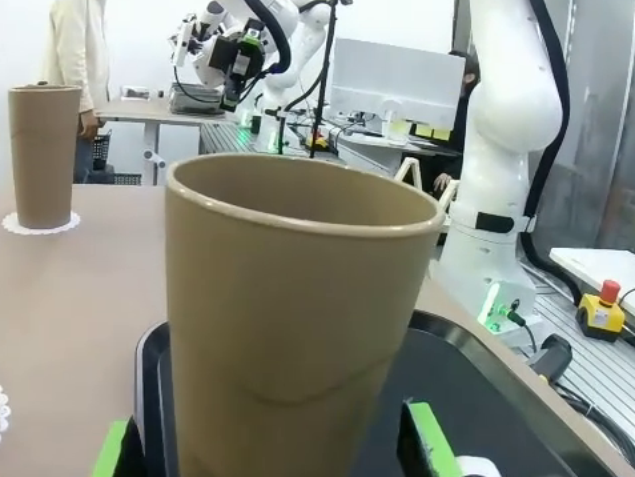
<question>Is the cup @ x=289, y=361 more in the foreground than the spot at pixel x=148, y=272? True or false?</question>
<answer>true</answer>
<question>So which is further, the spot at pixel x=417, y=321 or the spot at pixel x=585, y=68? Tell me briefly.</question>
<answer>The spot at pixel x=585, y=68 is more distant.</answer>
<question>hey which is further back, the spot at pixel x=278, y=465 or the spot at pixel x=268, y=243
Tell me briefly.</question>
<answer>The spot at pixel x=278, y=465, by depth.</answer>
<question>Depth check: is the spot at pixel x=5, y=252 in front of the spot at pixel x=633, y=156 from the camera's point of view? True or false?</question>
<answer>true</answer>
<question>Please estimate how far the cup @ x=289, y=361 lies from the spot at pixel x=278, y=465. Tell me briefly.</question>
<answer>Roughly 43 mm in a straight line.</answer>
